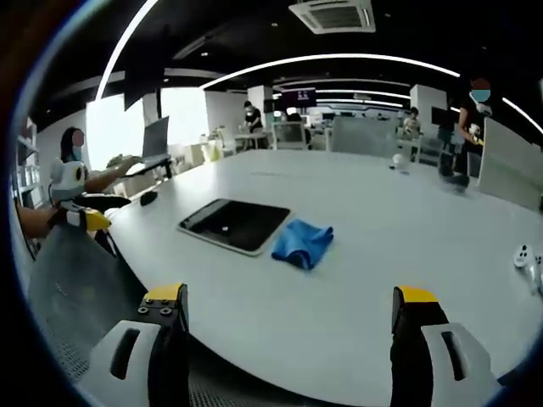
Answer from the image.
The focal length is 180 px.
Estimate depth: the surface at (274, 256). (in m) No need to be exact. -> About 0.27 m
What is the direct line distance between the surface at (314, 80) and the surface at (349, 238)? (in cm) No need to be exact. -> About 611 cm
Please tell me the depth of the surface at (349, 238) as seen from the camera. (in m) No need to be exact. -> About 0.30 m
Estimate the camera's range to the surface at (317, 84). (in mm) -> About 5173 mm
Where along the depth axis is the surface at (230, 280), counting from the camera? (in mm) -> About 230 mm
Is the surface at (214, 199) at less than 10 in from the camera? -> No
